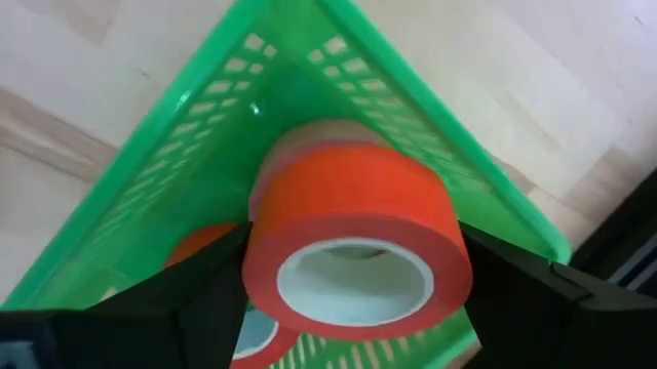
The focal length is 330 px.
Q: how far is it the spot at <333, 162> to the red tape roll at <353, 231>
A: 0.019 m.
Q: how far is it the spot at <151, 250> to the spot at <438, 253>
A: 0.121 m.
Q: how far is it the spot at <180, 289> to the spot at <582, 42>
A: 0.171 m.
Q: how far is it the spot at <329, 299> to the spot at <29, 295>
A: 0.083 m.
Q: is the red tape roll at <353, 231> closer than 0.03 m to the camera
A: No.
